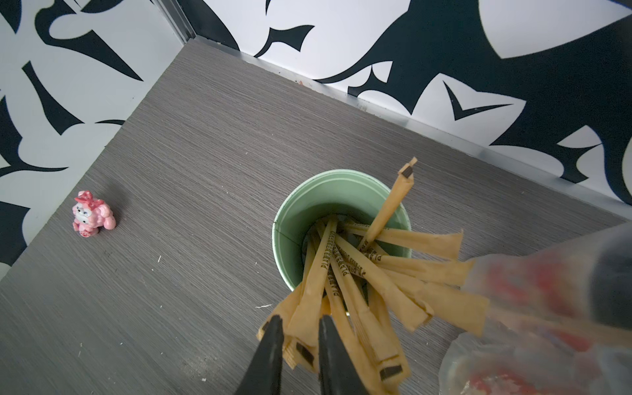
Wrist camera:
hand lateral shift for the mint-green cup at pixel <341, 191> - right 1.3 inches
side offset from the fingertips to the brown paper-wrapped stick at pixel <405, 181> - right 2.5 inches
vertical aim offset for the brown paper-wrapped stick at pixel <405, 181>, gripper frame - up 1.4 inches
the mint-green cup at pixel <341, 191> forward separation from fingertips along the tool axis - 5.1 inches
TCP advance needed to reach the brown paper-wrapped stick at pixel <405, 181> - 2.7 inches
